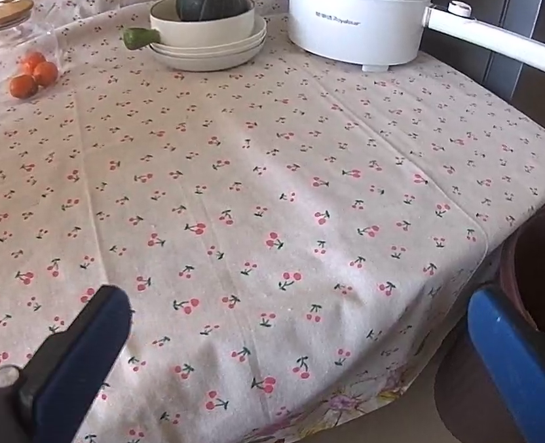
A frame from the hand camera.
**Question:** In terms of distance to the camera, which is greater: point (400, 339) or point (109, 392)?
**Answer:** Point (400, 339)

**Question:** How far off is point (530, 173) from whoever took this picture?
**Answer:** About 0.381 m

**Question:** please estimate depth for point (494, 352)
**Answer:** About 0.090 m

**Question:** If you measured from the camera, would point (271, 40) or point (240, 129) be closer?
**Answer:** Point (240, 129)

